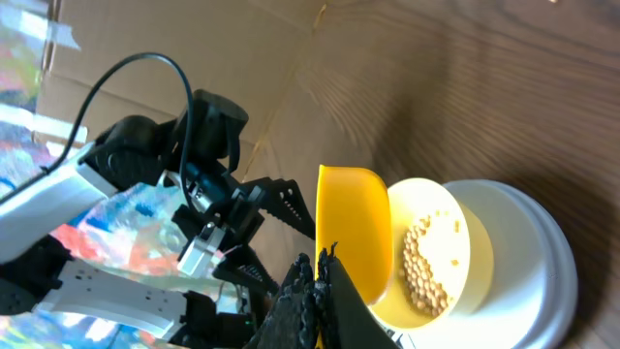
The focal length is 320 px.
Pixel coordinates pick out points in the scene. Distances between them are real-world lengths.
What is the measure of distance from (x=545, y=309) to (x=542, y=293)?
0.035ft

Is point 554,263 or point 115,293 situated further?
point 115,293

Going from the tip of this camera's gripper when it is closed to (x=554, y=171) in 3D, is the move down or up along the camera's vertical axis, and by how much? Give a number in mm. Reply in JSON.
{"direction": "up", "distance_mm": 36}

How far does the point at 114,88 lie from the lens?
855 millimetres

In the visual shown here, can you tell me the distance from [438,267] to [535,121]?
154 mm

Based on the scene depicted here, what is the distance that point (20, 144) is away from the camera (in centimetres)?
87.8

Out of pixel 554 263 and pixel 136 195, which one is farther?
pixel 136 195

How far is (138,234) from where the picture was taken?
3.634ft

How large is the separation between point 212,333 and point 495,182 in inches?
20.19

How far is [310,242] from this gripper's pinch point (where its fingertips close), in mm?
469

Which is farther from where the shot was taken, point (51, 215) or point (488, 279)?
point (51, 215)

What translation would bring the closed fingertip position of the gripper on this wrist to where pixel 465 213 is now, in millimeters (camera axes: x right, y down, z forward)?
(111, -6, 125)

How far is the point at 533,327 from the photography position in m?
0.20

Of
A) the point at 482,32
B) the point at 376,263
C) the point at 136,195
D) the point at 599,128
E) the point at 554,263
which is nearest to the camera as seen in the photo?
the point at 376,263

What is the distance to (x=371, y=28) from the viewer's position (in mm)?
598

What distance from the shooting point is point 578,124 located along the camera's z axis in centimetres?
24.4

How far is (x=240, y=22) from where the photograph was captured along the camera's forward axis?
2.817ft

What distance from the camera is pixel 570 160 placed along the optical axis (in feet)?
0.79

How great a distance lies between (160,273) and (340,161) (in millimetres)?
994

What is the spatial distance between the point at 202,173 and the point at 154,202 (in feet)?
2.65

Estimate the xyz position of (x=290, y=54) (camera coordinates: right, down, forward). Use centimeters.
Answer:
(-5.0, -34.9, 92.9)

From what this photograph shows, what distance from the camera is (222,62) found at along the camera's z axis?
895 millimetres

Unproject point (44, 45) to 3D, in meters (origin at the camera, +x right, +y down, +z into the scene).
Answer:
(-0.658, -0.319, 0.778)

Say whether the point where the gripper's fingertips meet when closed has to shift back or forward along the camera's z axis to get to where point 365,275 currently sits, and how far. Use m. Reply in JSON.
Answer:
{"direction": "forward", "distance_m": 0.025}

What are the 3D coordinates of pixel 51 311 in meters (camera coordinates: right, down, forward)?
(-0.346, 0.188, 0.422)

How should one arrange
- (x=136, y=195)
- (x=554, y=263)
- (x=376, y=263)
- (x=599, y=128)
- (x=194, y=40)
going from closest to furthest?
(x=376, y=263) < (x=554, y=263) < (x=599, y=128) < (x=194, y=40) < (x=136, y=195)

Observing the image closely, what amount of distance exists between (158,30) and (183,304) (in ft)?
2.25
